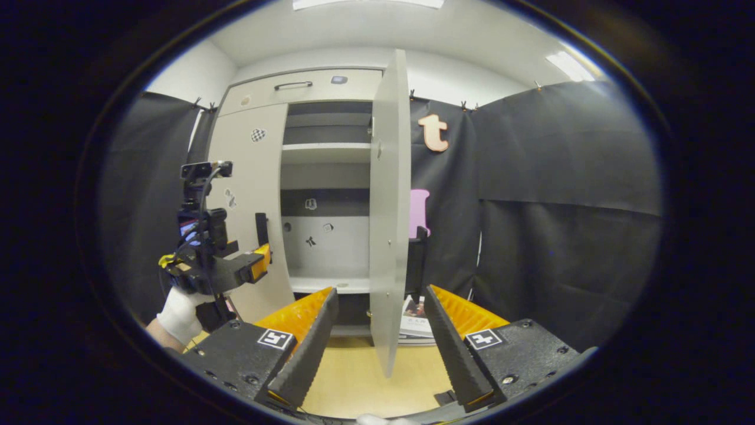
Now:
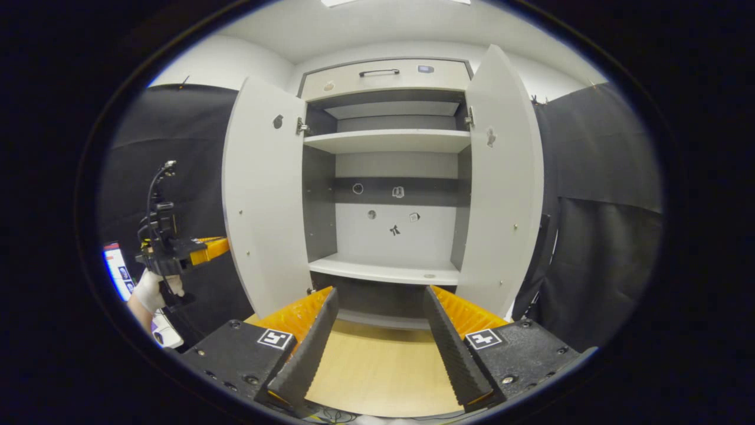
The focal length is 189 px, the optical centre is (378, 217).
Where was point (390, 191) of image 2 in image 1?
[303, 203]
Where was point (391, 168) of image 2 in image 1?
[304, 180]
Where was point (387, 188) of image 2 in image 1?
[300, 201]
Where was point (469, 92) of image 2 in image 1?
[374, 102]
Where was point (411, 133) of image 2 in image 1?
[310, 147]
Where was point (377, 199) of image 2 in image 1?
[292, 212]
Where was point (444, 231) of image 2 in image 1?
[358, 240]
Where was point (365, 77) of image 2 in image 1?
[279, 90]
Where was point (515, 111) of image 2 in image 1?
[396, 120]
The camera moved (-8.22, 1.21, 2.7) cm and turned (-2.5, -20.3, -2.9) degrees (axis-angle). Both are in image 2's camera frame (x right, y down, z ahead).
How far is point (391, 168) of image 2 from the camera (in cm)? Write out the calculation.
Match in image 1: (304, 180)
Lens distortion: too large to triangulate
Depth by eye ≈ 77.6 cm
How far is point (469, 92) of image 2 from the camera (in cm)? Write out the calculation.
Match in image 1: (374, 102)
Lens distortion: too large to triangulate
Depth by eye ≈ 34.3 cm
